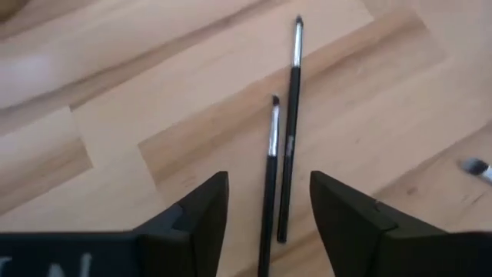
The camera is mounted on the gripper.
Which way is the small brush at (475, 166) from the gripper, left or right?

right

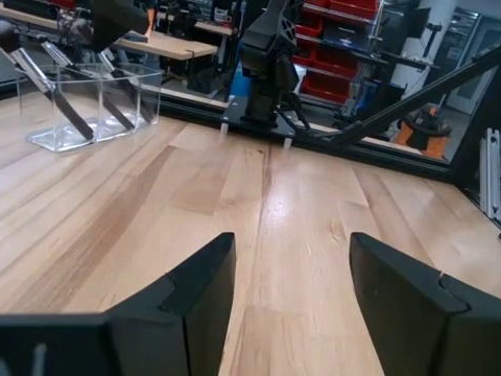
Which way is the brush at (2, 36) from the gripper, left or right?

left

